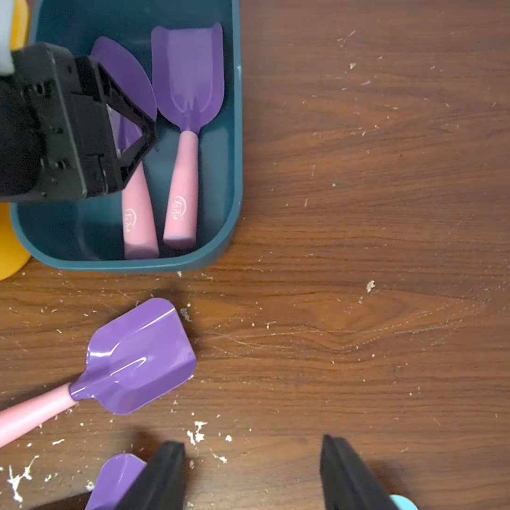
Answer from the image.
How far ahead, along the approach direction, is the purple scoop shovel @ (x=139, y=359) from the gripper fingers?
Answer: 5.3 in
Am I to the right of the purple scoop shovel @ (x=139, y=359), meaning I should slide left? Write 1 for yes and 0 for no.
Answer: 1
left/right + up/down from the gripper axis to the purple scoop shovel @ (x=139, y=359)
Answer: left by 3.2 in and down by 3.0 in
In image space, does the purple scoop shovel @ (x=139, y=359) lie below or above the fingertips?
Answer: above
